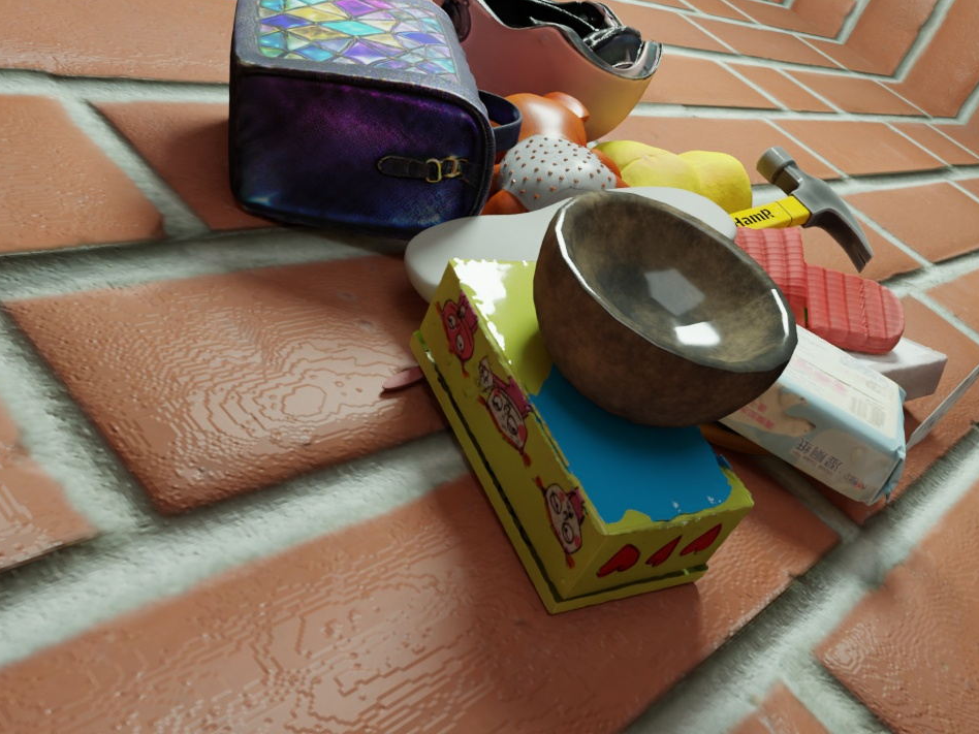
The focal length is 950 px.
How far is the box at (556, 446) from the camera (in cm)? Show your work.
Endpoints: (493, 261), (668, 588)
Physical size ≈ 23.0 cm
Size in pixels = sqrt((668 - 493)^2 + (588 - 261)^2) = 371 px
Depth = focal length * physical size / size in pixels = 950 * 23.0 / 371 = 58.9 cm
